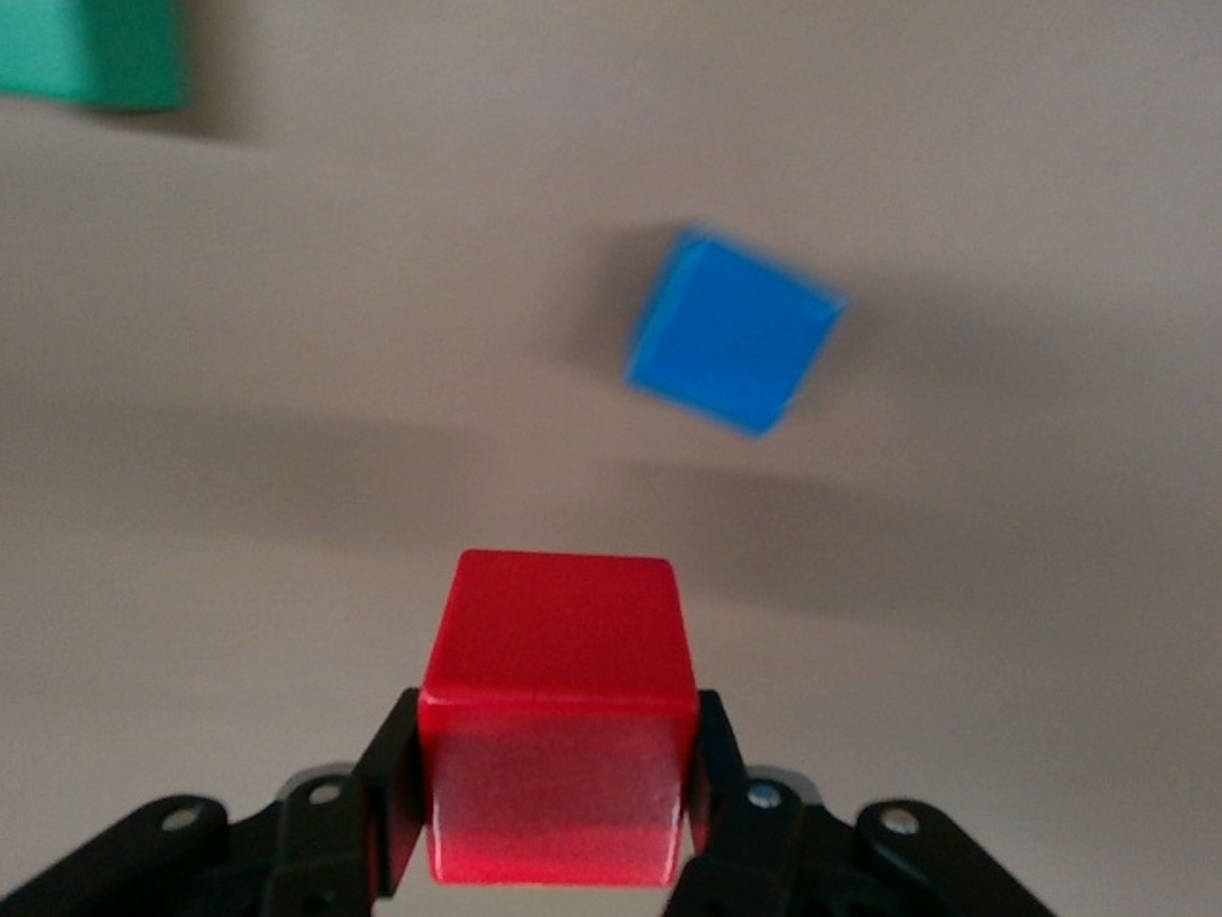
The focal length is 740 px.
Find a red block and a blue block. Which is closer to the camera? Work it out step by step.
Red block: pixel (558, 692), depth ≈ 13.3 cm
Blue block: pixel (732, 333), depth ≈ 22.8 cm
Depths: 13.3 < 22.8
Closer: red block
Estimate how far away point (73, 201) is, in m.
0.261
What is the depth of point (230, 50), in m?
0.240
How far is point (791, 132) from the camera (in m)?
0.246
